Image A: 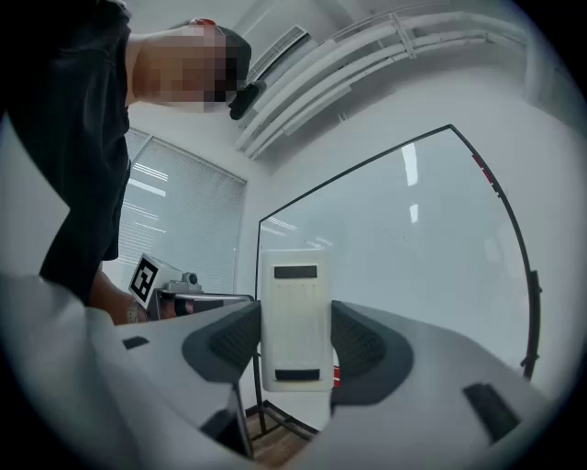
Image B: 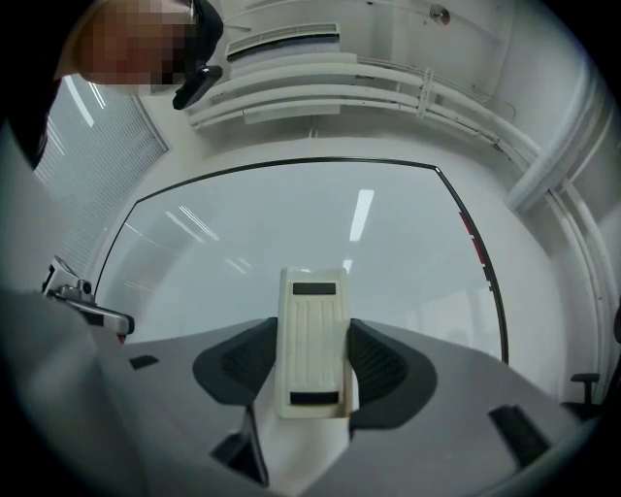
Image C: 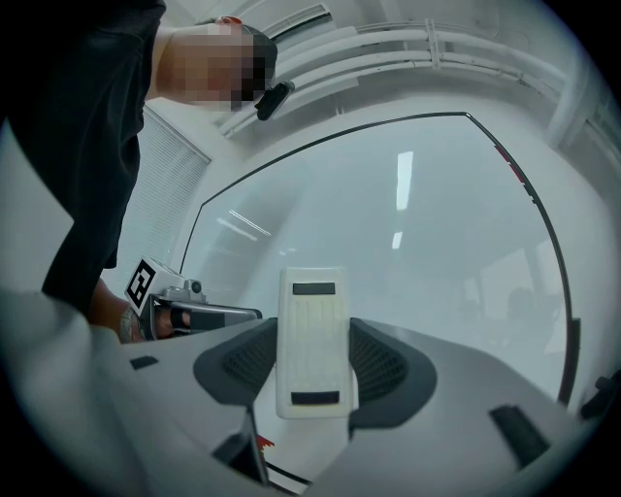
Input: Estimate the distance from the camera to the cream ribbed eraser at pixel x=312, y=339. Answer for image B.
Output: 92 mm.
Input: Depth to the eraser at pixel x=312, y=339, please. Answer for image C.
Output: 102 mm.
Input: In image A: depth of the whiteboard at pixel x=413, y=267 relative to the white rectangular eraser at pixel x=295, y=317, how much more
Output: 237 mm.
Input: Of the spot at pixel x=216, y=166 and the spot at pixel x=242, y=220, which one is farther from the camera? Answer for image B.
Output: The spot at pixel x=216, y=166.
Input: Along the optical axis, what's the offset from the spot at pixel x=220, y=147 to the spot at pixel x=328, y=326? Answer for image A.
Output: -1161 mm.
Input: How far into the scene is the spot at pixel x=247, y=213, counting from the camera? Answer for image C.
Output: 429 mm.
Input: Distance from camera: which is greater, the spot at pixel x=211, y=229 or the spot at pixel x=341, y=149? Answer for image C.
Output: The spot at pixel x=211, y=229.
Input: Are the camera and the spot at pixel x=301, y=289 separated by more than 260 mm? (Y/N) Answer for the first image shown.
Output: N.
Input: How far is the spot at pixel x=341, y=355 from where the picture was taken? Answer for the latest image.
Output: 98 mm.
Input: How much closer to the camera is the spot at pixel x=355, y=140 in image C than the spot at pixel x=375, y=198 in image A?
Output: 129 mm.
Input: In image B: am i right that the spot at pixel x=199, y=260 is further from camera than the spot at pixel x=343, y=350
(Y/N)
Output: Y.
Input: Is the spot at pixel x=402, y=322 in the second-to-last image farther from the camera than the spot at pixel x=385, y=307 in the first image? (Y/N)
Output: N.
